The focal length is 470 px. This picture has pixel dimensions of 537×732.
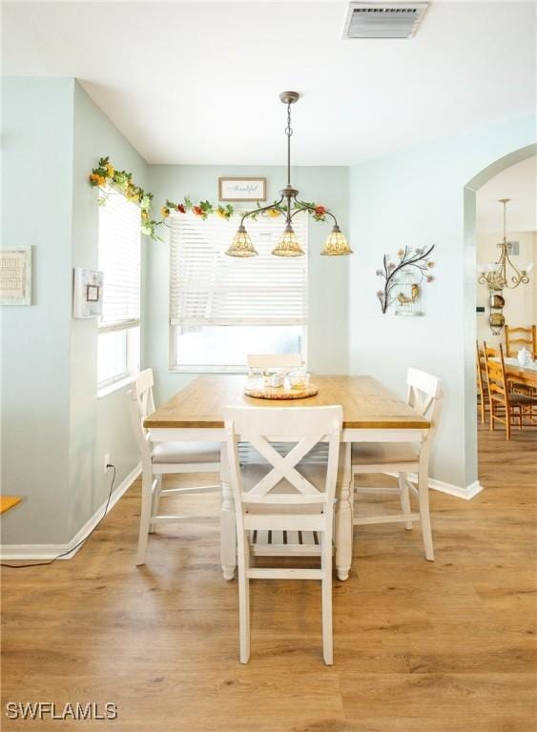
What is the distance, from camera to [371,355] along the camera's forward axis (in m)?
4.00

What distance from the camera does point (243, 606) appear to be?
1728 mm

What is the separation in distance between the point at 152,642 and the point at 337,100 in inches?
117

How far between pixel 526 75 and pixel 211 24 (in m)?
1.72

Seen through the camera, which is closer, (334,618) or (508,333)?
(334,618)

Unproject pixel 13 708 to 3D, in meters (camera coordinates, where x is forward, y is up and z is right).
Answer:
(1.55, -1.13, -0.84)

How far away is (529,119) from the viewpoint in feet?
9.84

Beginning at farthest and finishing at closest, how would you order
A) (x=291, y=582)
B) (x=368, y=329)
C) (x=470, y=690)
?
(x=368, y=329)
(x=291, y=582)
(x=470, y=690)

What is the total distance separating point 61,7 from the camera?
1.98 metres

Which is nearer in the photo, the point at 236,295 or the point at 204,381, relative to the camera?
the point at 204,381

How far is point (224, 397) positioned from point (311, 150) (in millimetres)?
2196

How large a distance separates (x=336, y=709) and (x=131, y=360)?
291 cm

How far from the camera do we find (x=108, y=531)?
2.81 meters

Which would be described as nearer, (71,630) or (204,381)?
(71,630)

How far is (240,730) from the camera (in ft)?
4.77

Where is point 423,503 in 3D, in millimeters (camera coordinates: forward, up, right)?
(2438, -718, 810)

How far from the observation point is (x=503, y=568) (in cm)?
242

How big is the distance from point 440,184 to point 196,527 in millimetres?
2977

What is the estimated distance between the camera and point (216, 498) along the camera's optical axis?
10.9 ft

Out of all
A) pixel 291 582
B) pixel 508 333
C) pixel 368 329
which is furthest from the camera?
pixel 508 333

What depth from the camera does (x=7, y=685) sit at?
5.35 feet

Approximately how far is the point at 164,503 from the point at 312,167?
9.83 feet

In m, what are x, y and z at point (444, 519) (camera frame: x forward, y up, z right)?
(2.99, -0.98, 1.13)
